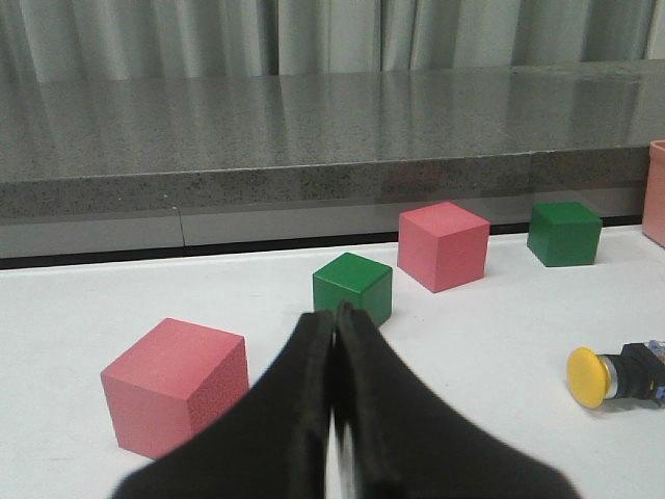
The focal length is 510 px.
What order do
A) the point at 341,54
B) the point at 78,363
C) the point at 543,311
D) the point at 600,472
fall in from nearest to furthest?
the point at 600,472 < the point at 78,363 < the point at 543,311 < the point at 341,54

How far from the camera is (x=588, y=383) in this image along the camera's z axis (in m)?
0.336

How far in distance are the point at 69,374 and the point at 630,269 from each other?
49.9 centimetres

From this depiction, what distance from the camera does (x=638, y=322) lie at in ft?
1.389

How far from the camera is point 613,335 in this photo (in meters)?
0.410

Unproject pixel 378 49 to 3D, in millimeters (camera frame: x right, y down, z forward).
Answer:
(90, -355, 1018)

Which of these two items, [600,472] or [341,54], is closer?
[600,472]

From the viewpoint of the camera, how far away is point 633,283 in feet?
1.567

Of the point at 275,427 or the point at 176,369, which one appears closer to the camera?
the point at 275,427

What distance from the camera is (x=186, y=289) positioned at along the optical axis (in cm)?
48.3

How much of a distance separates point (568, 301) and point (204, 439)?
1.470 feet

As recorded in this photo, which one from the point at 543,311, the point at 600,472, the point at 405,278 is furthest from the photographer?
the point at 405,278

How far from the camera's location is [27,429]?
0.333 m

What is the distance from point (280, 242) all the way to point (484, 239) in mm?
213

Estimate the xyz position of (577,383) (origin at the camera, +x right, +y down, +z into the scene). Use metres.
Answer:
(0.163, 0.103, 0.346)

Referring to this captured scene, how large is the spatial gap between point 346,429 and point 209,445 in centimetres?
4.1

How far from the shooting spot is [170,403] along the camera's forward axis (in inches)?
11.18

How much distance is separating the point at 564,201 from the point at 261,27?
0.697 meters

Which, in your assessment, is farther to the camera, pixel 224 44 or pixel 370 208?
pixel 224 44

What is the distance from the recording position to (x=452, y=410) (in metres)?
0.072

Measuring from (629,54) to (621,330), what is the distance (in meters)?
0.870

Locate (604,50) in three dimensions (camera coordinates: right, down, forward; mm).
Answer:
(551, -362, 1051)

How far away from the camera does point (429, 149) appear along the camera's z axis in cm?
54.6
